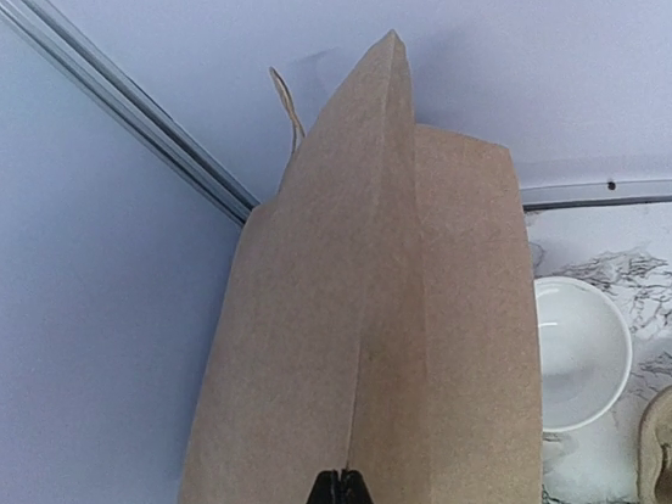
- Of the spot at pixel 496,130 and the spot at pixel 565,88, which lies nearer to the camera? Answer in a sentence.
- Of the two, the spot at pixel 496,130 and the spot at pixel 565,88, the one nearest the camera is the spot at pixel 565,88.
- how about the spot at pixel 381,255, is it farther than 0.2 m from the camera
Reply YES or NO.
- NO.
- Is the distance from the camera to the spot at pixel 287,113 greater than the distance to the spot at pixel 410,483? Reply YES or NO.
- YES.
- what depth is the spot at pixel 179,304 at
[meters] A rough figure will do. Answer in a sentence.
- The camera depth at the spot at pixel 179,304 is 0.43 m.
